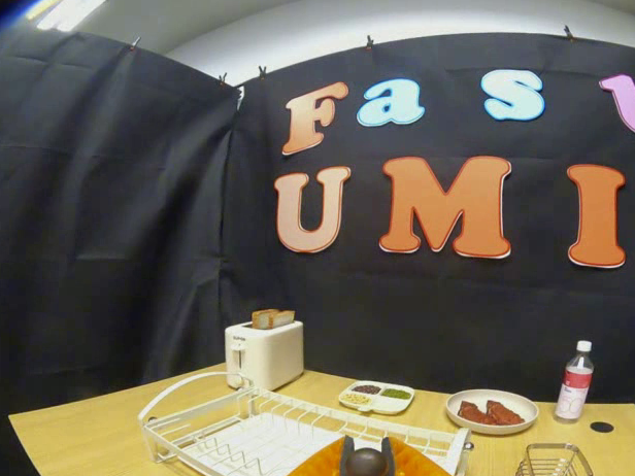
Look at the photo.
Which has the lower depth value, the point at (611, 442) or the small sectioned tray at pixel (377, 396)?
the point at (611, 442)
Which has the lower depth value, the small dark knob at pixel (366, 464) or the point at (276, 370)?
the small dark knob at pixel (366, 464)
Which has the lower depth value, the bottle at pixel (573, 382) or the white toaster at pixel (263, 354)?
the bottle
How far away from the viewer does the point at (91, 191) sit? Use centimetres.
approx. 86.9 cm
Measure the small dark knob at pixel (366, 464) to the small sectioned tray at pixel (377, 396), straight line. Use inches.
approx. 24.1 in
